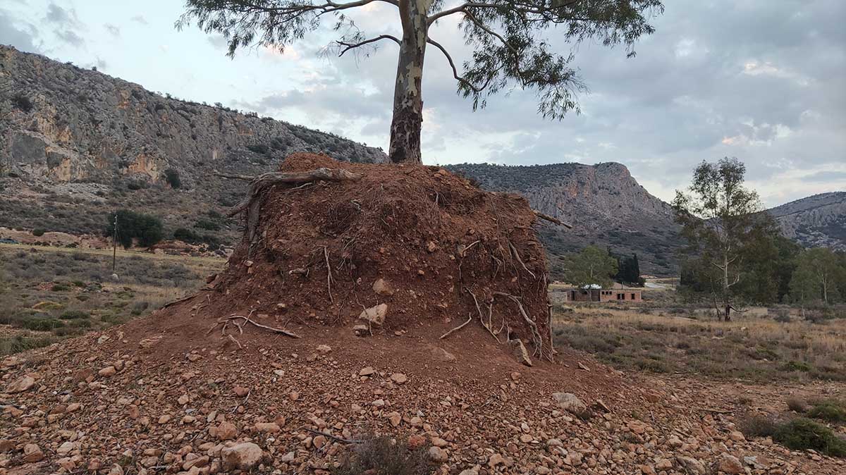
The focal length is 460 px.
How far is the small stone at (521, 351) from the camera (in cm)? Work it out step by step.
Edge pixels: (516, 339), (528, 366)
True span ≈ 35.1 cm
Span in pixels = √((528 - 516)² + (366 - 339)²) = 30 px
Depth = focal length · true span / span in pixels = 460 · 35.1 / 30 = 538.2 cm
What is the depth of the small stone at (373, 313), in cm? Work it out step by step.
Edge pixels: (359, 315), (386, 315)
True span ≈ 28.7 cm
Span in pixels = 386 - 359 = 27 px
Depth = focal length · true span / span in pixels = 460 · 28.7 / 27 = 489.0 cm
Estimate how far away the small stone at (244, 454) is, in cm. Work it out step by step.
Edge pixels: (221, 460), (263, 453)
True span ≈ 28.7 cm
Span in pixels = √((263 - 221)² + (460 - 453)²) = 43 px
Depth = focal length · true span / span in pixels = 460 · 28.7 / 43 = 307.0 cm
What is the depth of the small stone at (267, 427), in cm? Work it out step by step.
Edge pixels: (254, 427), (280, 427)
True span ≈ 19.2 cm
Span in pixels = 280 - 254 = 26 px
Depth = focal length · true span / span in pixels = 460 · 19.2 / 26 = 339.7 cm
